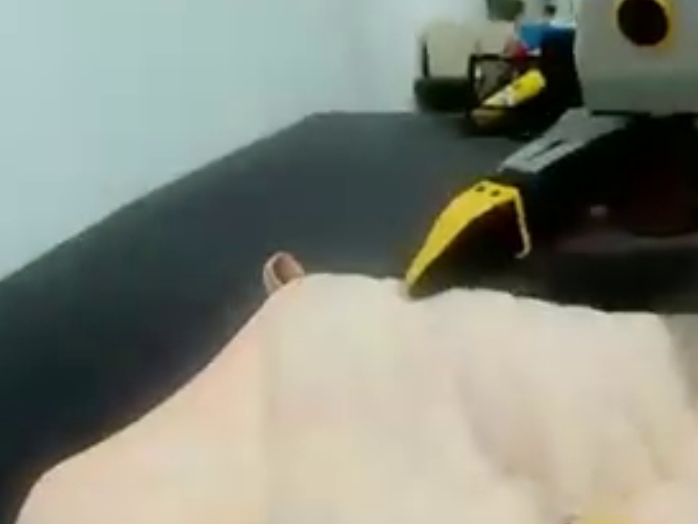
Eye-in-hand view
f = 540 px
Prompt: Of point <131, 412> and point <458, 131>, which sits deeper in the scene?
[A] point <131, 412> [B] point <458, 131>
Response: B

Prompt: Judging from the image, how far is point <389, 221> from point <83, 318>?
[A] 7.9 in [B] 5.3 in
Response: A

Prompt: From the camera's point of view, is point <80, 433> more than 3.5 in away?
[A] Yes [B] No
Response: A

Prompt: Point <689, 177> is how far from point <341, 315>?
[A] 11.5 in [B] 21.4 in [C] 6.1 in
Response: C

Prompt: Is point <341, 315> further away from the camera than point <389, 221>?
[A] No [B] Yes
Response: A

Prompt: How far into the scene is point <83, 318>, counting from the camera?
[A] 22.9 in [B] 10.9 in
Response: B

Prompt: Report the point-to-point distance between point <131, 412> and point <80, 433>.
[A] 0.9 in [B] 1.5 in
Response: A

